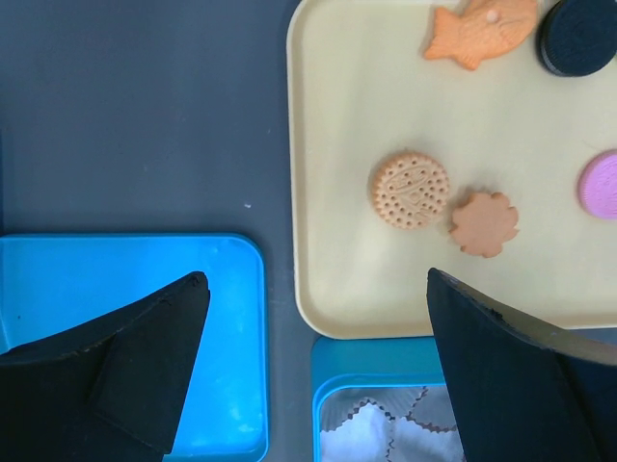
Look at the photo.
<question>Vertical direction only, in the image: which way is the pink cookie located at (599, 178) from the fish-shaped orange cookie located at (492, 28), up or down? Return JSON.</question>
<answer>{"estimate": "down"}</answer>
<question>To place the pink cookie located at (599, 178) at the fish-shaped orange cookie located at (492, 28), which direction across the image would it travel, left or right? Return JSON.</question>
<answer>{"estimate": "left"}</answer>
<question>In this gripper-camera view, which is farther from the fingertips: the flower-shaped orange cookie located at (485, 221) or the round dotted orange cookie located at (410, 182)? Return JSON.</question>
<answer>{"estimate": "flower-shaped orange cookie"}</answer>
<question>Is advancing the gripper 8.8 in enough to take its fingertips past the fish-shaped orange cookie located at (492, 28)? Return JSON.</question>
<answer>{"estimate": true}</answer>
